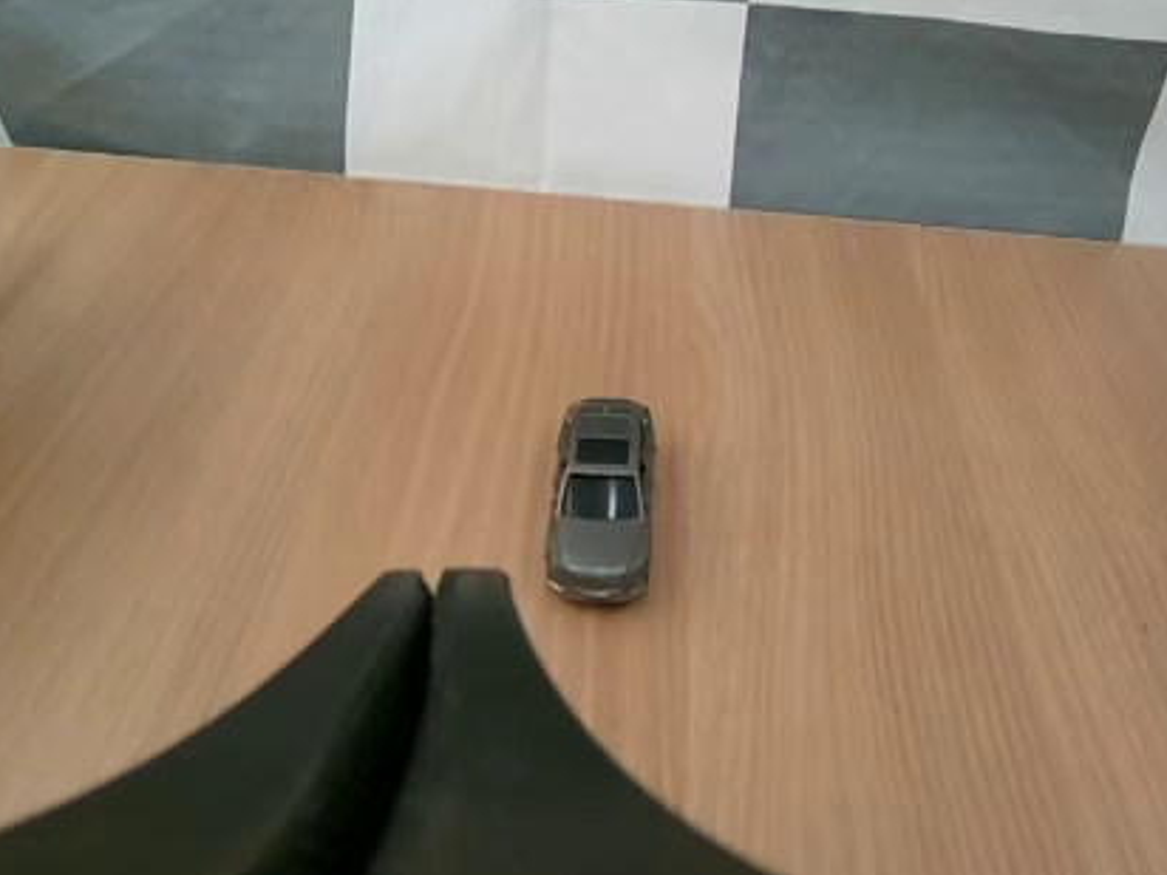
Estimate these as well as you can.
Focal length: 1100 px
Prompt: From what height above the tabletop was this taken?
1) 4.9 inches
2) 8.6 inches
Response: 2

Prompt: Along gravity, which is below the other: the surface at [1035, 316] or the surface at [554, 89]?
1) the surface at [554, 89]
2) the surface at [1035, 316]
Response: 2

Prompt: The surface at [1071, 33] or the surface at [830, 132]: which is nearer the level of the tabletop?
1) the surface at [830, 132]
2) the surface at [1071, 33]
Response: 1

